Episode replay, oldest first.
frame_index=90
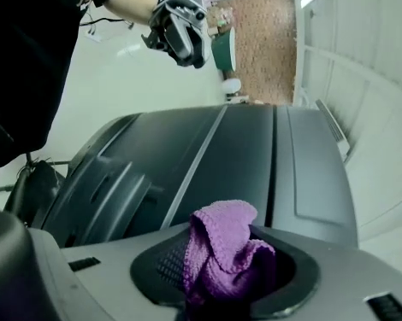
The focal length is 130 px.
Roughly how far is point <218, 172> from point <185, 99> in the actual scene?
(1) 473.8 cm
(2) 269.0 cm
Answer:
2
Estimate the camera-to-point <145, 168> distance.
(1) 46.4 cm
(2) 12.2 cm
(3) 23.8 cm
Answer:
3
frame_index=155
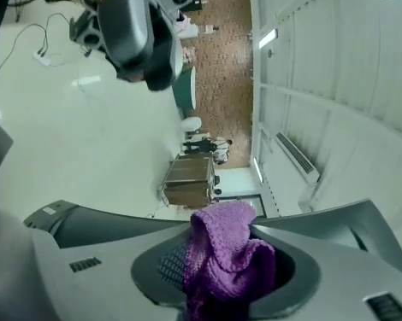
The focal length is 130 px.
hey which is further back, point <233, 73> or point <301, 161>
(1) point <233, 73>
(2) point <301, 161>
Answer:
1
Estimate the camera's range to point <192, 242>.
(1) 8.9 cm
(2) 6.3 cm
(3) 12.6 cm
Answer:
1
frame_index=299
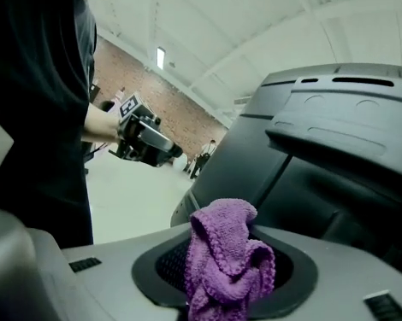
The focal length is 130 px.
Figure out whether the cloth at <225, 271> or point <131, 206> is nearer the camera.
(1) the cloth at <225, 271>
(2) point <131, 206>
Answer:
1
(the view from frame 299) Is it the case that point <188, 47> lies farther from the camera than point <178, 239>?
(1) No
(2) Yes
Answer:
2
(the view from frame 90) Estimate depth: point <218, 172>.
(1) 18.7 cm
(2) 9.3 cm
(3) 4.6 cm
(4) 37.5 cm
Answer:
1
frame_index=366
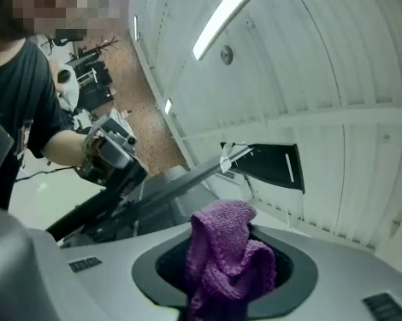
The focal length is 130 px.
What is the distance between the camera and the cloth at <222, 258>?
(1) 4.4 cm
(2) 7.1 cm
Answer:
2
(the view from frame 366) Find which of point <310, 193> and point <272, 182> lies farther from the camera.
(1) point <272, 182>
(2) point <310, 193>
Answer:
2
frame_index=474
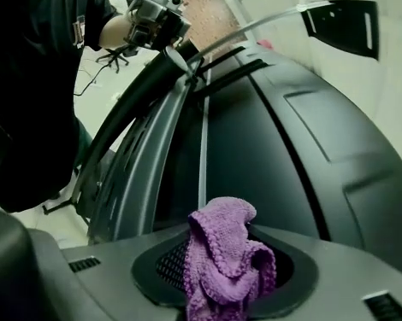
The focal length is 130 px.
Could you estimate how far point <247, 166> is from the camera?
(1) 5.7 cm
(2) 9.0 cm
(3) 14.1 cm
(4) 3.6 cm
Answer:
3
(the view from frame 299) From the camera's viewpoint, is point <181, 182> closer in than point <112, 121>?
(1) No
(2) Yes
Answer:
1
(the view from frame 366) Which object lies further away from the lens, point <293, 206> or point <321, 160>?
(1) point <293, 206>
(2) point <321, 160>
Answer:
1
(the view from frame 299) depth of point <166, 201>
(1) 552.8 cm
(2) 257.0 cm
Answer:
2
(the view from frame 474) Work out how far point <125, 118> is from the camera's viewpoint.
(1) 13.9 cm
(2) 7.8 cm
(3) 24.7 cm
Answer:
3
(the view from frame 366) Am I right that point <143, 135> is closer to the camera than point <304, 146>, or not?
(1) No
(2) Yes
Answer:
1
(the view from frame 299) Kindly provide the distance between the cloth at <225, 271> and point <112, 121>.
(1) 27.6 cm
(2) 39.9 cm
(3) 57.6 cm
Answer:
2
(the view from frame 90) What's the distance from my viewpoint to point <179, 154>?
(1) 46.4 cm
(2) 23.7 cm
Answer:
2
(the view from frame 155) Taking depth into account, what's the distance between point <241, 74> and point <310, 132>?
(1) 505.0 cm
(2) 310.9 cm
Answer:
2
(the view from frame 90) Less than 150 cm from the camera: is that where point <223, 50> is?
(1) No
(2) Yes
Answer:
1
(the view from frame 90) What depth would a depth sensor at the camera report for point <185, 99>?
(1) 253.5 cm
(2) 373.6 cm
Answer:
1
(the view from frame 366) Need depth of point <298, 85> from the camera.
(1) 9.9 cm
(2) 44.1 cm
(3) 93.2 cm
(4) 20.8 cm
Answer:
3
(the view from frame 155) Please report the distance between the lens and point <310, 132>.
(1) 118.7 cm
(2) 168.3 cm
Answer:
2
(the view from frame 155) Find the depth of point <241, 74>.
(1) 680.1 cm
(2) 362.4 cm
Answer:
2
